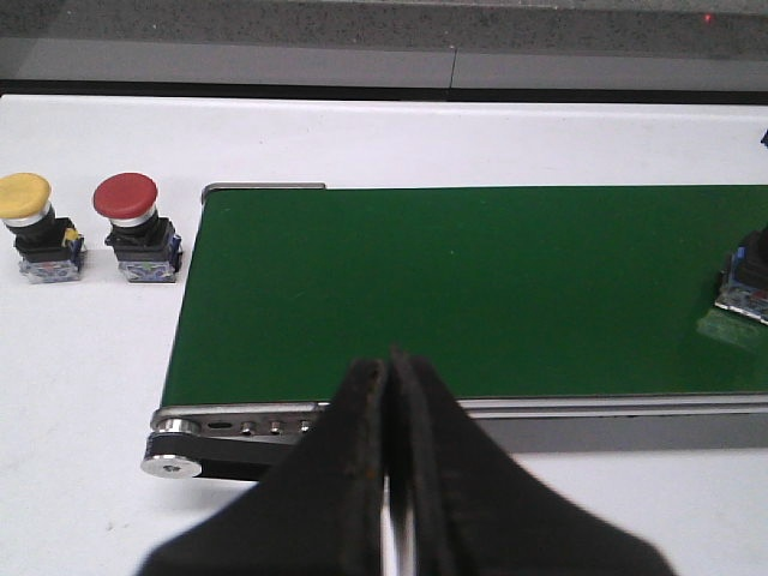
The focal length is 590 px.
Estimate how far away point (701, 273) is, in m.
0.35
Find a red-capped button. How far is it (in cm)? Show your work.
Position in the image: (124, 197)
Edge pixels: (94, 196), (156, 196)
Apparent size = 156 − 94 = 62 px
Physical size ≈ 3.7 cm
Distance = focal length × physical size / apparent size = 590 × 3.7 / 62 = 35.2 cm
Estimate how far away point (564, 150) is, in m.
0.52
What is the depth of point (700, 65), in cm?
53.9
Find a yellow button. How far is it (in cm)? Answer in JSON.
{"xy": [25, 192], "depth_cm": 36.6}
